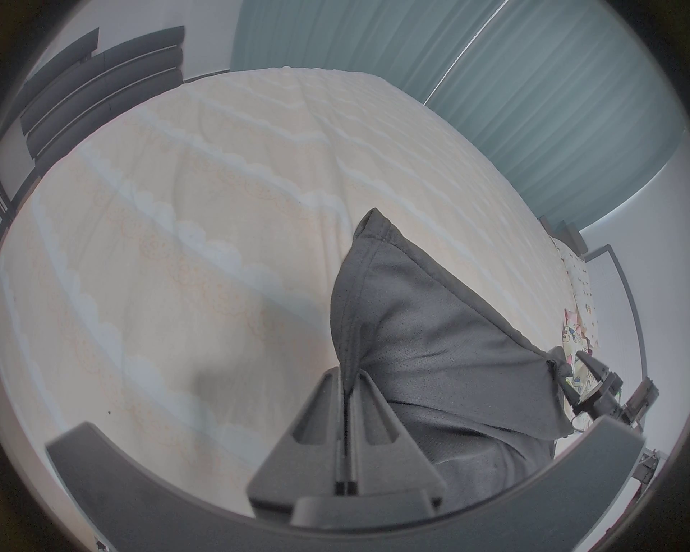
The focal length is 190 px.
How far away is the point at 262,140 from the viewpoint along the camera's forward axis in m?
0.148

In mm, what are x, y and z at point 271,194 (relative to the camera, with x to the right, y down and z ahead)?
(-53, -59, 125)

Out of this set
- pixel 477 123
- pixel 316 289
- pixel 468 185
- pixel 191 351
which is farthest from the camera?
pixel 477 123

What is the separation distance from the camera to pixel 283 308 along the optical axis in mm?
97

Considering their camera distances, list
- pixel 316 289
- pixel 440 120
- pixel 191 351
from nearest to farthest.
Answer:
pixel 191 351
pixel 316 289
pixel 440 120

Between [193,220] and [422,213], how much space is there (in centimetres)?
20.3

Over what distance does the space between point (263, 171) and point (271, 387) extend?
0.492 ft

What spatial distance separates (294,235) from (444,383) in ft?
0.502

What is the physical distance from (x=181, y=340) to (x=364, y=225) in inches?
5.47

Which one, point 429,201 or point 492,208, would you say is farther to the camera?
point 492,208

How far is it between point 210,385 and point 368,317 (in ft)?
0.306

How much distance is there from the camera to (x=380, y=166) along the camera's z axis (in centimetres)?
19.8

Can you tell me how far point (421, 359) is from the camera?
117mm

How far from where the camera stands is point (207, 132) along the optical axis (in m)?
0.128

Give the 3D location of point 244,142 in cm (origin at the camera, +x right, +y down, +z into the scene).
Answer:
(-9.3, -12.4, 13.9)

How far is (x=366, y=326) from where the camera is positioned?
11.0 cm

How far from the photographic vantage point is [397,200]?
178 mm

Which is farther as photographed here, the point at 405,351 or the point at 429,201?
the point at 429,201

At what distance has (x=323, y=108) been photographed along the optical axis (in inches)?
8.67

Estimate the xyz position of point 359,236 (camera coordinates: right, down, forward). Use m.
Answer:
(0.011, -0.028, 0.134)

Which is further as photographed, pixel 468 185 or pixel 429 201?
pixel 468 185

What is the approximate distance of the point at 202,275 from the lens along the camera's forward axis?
0.086 metres

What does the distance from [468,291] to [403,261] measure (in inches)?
3.41
